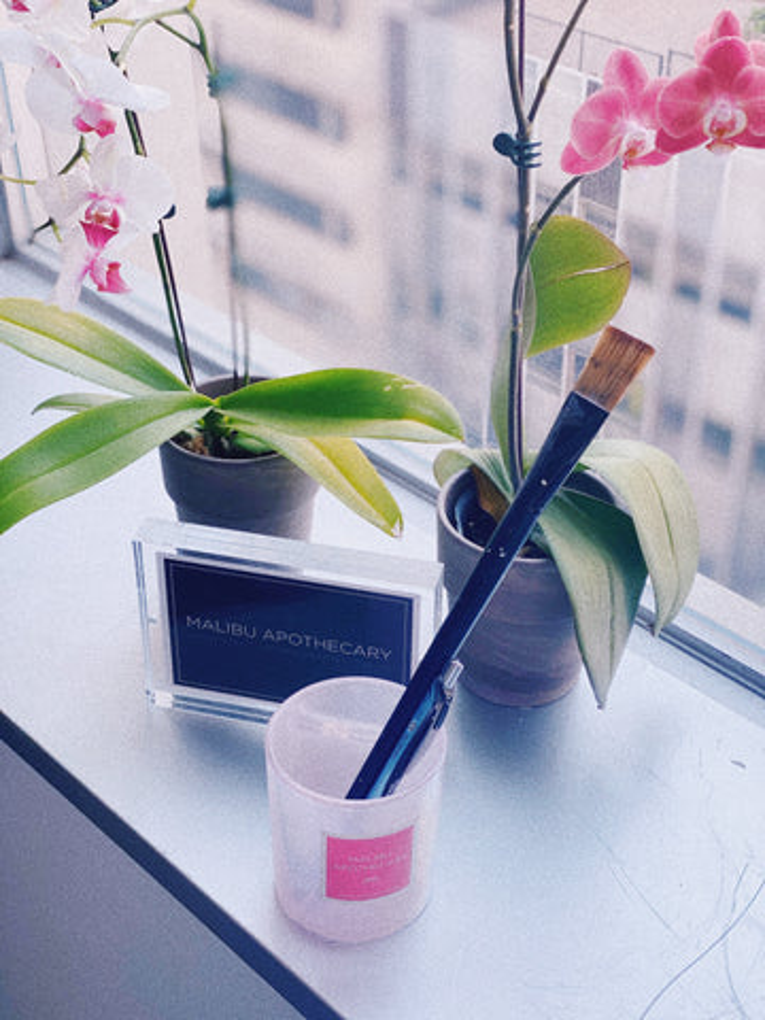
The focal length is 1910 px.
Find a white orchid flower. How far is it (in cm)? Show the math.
Pixel: (103, 213)
Opposite edges: (62, 307), (130, 151)
Span in the image = sqrt((130 - 62)^2 + (307 - 151)^2) = 170 px
Physical span ≈ 8.4 cm
Depth = focal length * physical span / span in the image = 1910 * 8.4 / 170 = 94.4 cm
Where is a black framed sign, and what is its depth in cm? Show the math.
Pixel: (273, 617)
Opposite edges: (141, 617), (438, 615)
Span in the image = sqrt((438 - 141)^2 + (617 - 615)^2) = 297 px
Physical span ≈ 16.0 cm
Depth = focal length * physical span / span in the image = 1910 * 16.0 / 297 = 102.9 cm
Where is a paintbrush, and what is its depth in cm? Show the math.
Pixel: (500, 555)
Opposite edges: (364, 797), (627, 334)
Span in the image = sqrt((627 - 364)^2 + (797 - 334)^2) = 532 px
Physical span ≈ 24.6 cm
Depth = focal length * physical span / span in the image = 1910 * 24.6 / 532 = 88.3 cm
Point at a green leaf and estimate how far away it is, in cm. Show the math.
Pixel: (347, 406)
Opposite edges: (219, 398), (457, 415)
Span in the image = sqrt((457 - 219)^2 + (415 - 398)^2) = 239 px
Physical span ≈ 12.8 cm
Depth = focal length * physical span / span in the image = 1910 * 12.8 / 239 = 102.3 cm
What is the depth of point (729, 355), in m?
1.129
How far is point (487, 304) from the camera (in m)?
1.291
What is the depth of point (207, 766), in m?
1.055
